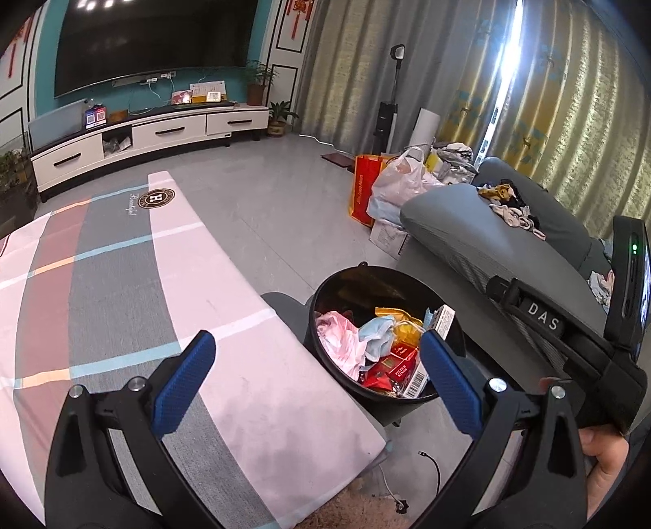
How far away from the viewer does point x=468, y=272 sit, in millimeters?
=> 595 mm.
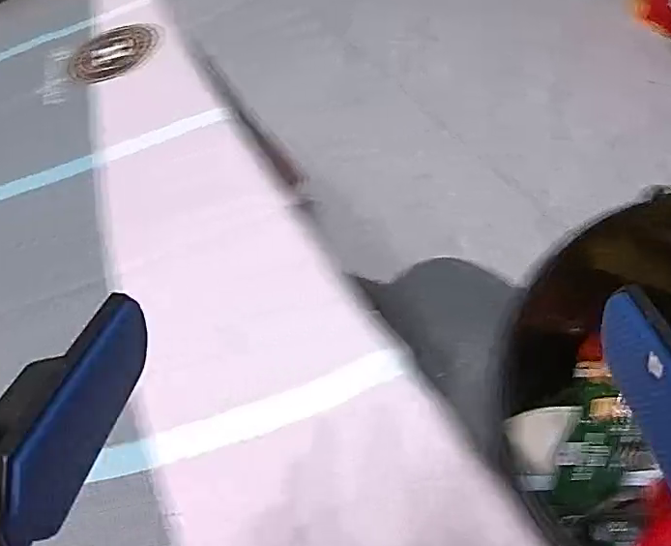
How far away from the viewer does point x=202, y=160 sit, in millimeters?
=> 348 mm.
